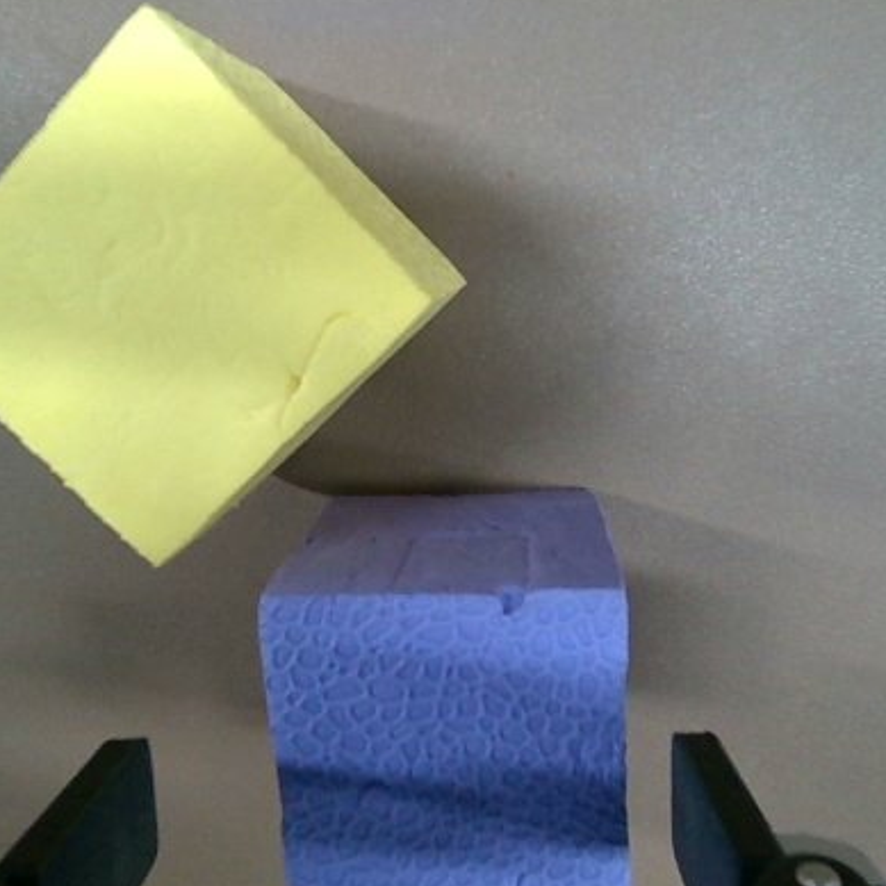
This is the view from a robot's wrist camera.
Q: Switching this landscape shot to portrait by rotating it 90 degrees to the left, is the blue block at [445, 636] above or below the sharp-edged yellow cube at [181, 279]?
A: above
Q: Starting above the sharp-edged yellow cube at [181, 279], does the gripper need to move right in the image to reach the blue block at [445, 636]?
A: yes
